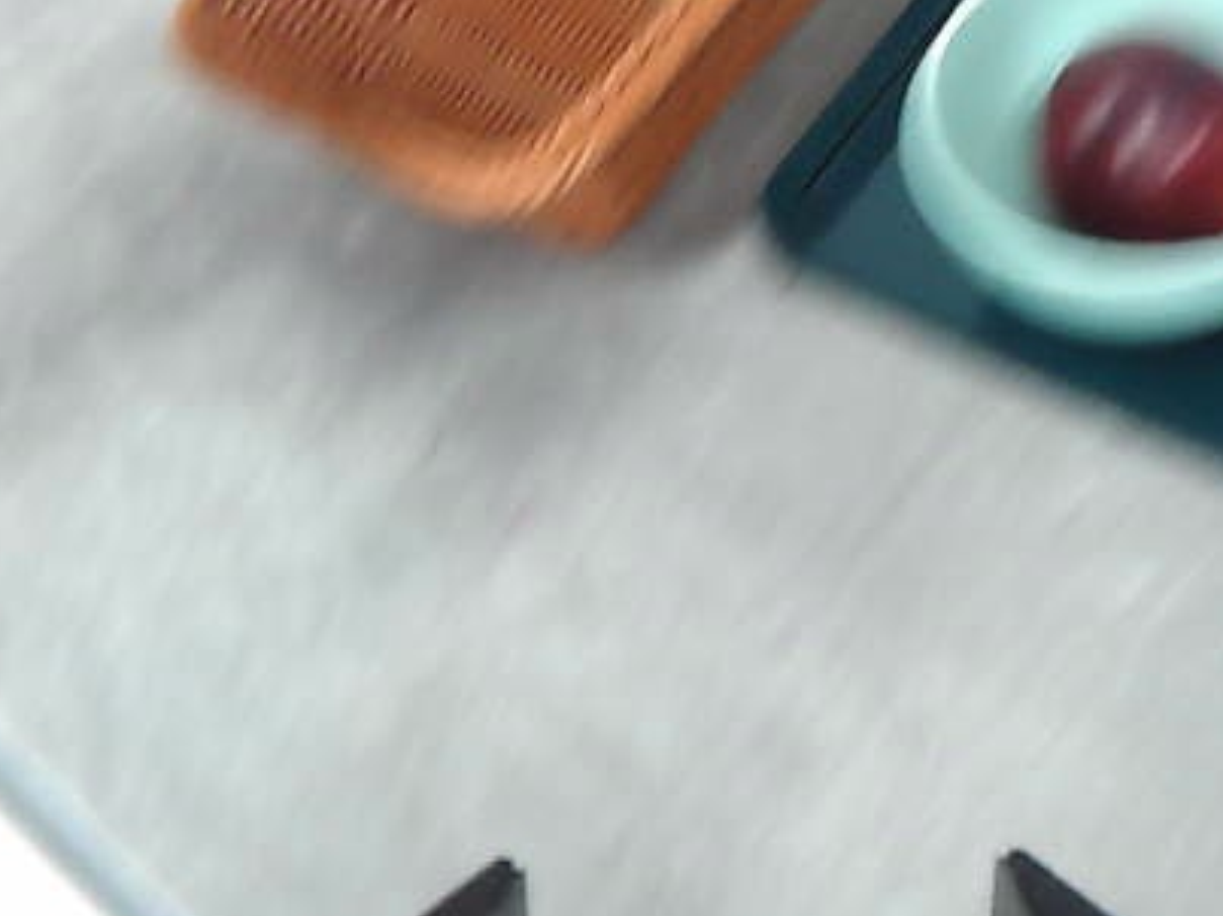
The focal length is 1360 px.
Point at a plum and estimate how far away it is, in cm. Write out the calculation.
Location: (1163, 153)
Edge pixels: (1166, 47), (1166, 238)
Apparent span = 238 - 47 = 191 px
Physical span ~ 4.4 cm
Distance = focal length * physical span / apparent span = 1360 * 4.4 / 191 = 31.3 cm
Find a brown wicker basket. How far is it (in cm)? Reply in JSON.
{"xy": [414, 1], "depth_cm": 50.5}
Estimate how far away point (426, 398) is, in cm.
43.5
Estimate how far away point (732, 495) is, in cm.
38.3
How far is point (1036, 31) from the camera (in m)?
0.369
